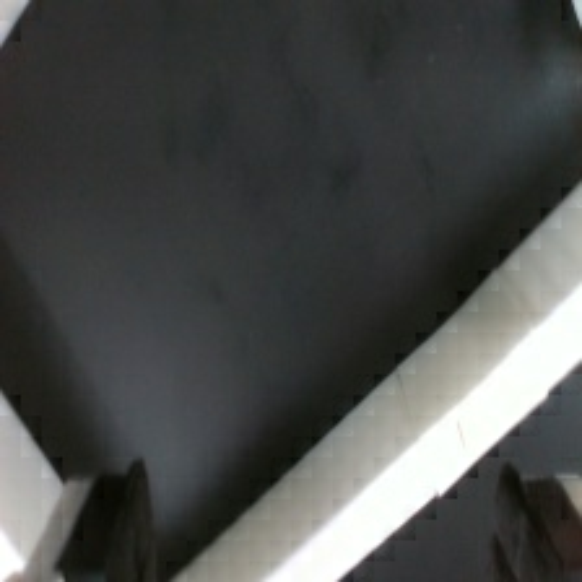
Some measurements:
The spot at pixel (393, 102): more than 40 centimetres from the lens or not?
no
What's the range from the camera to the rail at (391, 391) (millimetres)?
192 millimetres
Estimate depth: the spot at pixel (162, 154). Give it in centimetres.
16.2 centimetres
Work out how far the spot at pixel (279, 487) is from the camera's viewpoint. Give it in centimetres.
20.0 centimetres
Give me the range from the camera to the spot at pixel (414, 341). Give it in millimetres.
194 millimetres
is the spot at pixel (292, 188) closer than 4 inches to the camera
no
